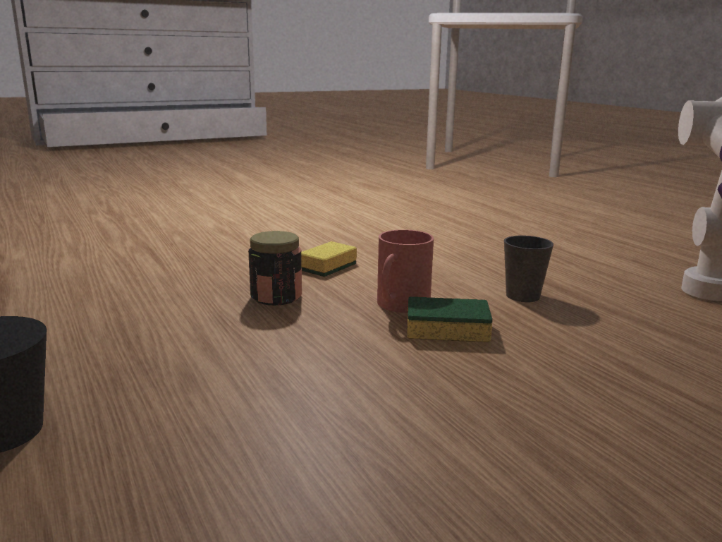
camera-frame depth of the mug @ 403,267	906 mm.
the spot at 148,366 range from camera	762 mm.
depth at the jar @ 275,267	923 mm.
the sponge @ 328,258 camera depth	1066 mm.
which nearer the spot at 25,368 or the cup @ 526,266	The spot at 25,368.
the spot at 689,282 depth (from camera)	1002 mm.
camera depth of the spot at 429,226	1384 mm.
